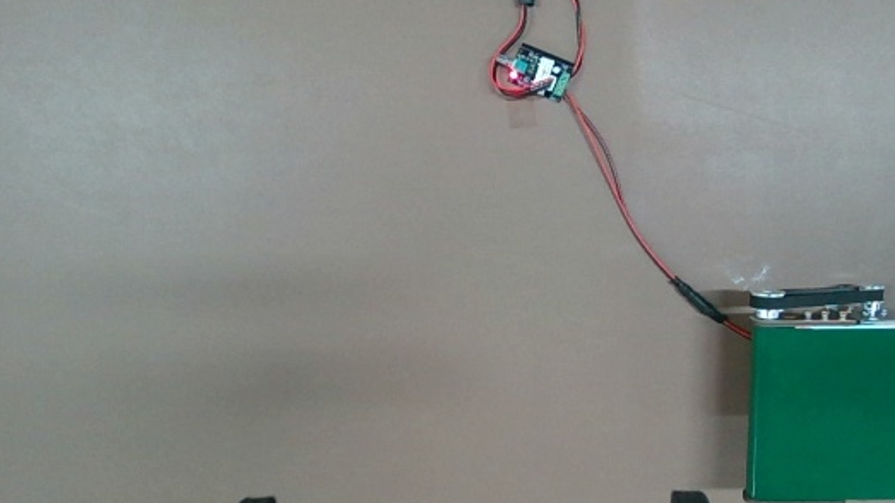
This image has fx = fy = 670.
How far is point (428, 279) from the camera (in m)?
0.598
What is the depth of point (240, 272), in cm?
59.6
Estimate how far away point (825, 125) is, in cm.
58.0
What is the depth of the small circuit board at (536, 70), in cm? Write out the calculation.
True size ≈ 5.3 cm
Edges: (510, 59), (567, 84)
Apparent size = sqrt((567 - 510)^2 + (84 - 59)^2) = 62 px
Distance from the camera = focal length * true size / apparent size = 670 * 5.3 / 62 = 57.3 cm
